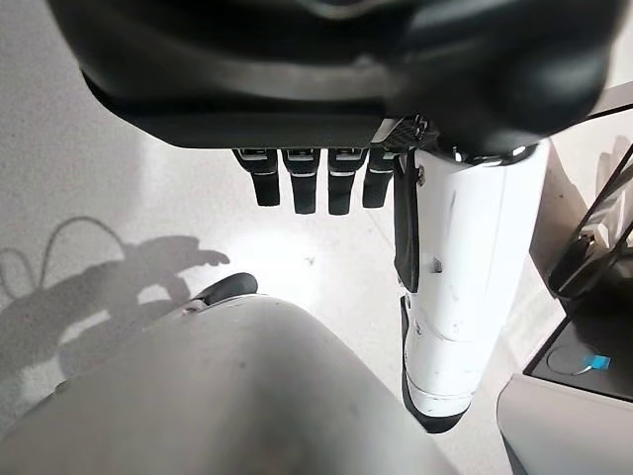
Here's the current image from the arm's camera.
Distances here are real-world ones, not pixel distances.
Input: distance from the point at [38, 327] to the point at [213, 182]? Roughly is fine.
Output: About 0.29 m.
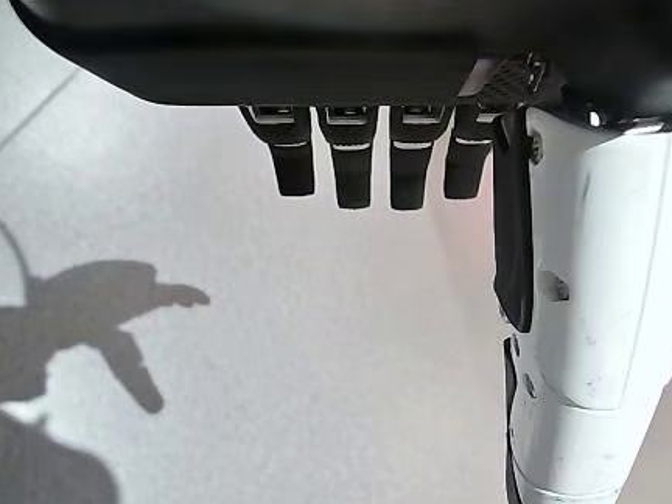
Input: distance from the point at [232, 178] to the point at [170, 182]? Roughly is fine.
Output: About 0.08 m.
